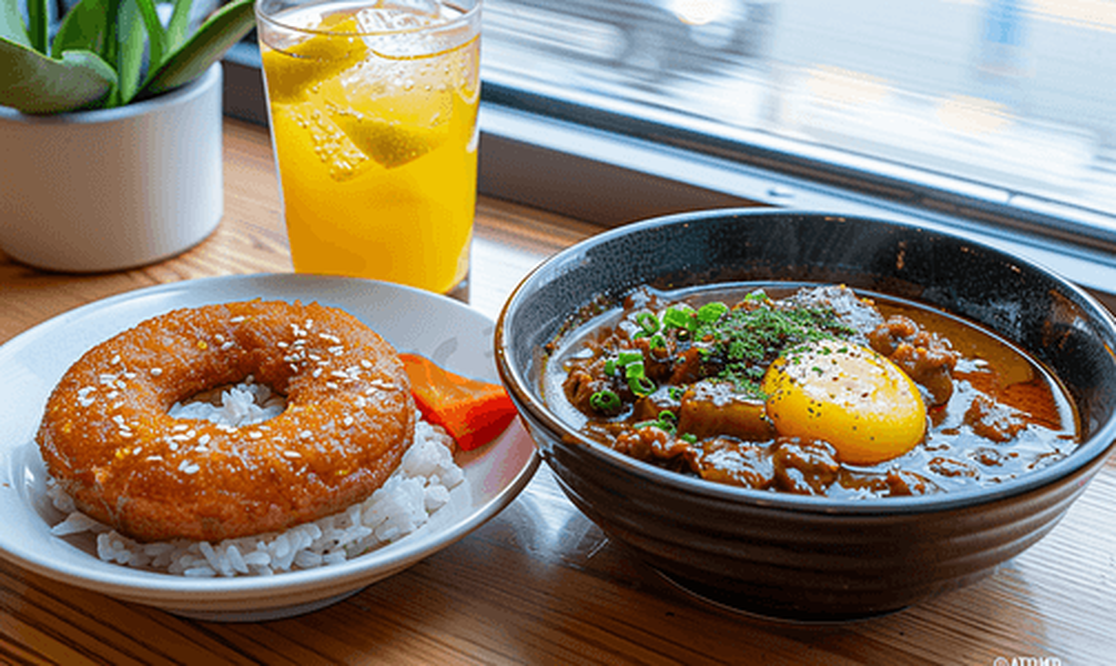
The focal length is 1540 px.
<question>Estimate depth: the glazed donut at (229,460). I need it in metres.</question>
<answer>About 0.404 m.</answer>
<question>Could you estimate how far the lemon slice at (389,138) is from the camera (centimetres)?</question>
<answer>About 50.3 cm.</answer>
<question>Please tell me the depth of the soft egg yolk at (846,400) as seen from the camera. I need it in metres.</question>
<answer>About 0.414 m.</answer>
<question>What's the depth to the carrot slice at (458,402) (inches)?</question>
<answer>About 18.1 in.</answer>
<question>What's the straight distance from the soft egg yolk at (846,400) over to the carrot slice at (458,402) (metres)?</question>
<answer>About 0.116 m.</answer>
